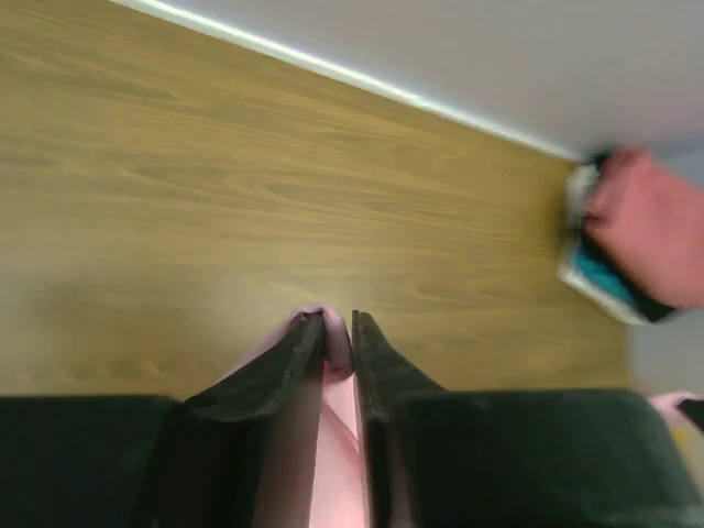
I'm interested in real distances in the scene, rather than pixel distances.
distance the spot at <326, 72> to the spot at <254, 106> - 10 cm.
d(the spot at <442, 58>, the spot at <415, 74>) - 4 cm.
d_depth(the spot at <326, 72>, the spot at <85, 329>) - 15 cm.
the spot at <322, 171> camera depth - 47 cm.
